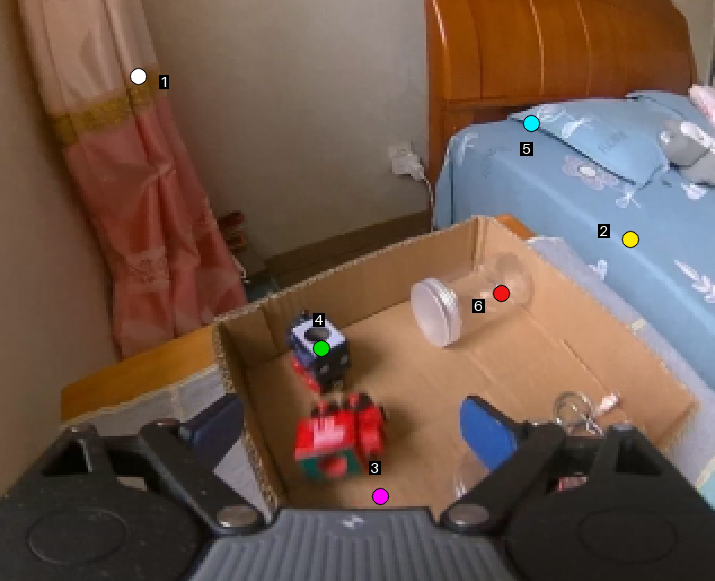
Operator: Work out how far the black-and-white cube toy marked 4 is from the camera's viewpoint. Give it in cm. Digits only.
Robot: 25.0
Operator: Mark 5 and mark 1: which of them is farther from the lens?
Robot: mark 5
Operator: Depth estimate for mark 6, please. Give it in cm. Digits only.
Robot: 34.6
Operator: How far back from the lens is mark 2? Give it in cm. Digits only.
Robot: 59.9
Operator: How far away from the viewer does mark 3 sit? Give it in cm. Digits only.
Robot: 22.2
